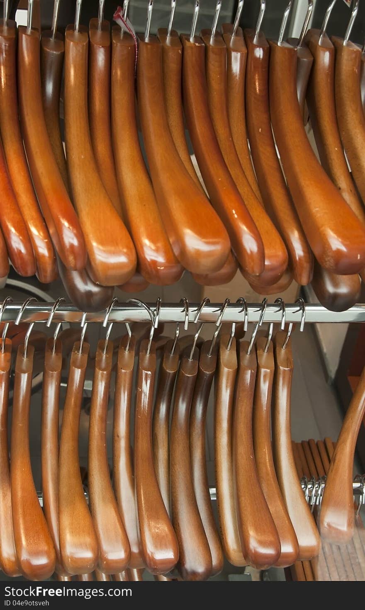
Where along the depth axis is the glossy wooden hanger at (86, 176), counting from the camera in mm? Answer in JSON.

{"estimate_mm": 582}

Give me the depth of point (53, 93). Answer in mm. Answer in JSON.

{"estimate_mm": 642}

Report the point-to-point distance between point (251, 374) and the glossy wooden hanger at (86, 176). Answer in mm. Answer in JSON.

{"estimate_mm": 261}

